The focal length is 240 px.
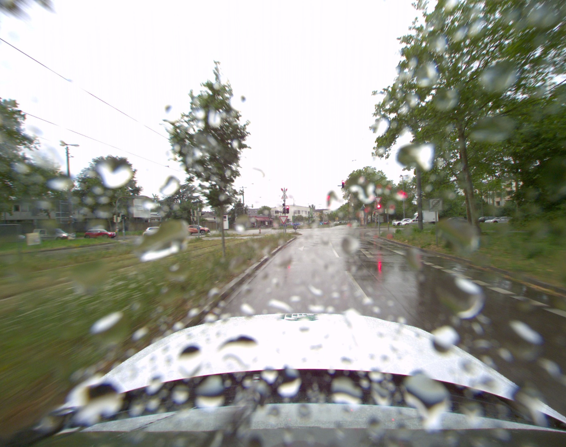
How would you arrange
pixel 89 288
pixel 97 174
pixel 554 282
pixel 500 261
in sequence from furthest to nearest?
pixel 97 174 → pixel 500 261 → pixel 554 282 → pixel 89 288

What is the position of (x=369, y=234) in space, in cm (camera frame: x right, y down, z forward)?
(966, 116, 2653)

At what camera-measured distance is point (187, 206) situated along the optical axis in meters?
63.8

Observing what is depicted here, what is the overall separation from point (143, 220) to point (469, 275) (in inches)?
3069

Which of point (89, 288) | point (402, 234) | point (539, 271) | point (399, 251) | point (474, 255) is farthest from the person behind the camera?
point (402, 234)

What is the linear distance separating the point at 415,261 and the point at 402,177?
49.1 m

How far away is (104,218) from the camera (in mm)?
61974

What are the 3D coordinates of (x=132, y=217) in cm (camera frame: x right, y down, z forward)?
(-3709, -153, 6203)

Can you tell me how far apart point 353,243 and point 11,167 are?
39.9 meters

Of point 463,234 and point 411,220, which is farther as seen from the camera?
point 411,220

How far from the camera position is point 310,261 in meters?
9.51

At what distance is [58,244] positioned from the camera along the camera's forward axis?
750 inches

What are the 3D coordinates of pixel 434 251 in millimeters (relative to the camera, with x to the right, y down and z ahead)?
(7179, 1317, 11170)

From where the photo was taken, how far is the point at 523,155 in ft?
64.6

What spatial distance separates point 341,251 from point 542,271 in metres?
7.61

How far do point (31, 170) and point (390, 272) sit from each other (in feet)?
134

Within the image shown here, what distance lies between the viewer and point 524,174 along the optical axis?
18.5 meters

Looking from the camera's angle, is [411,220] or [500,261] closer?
[500,261]

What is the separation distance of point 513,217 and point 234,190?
24737 mm

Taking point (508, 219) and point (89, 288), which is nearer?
point (89, 288)

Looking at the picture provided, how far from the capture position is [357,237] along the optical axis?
22.6 meters

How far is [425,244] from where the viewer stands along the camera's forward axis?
12890 mm

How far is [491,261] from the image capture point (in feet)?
25.2
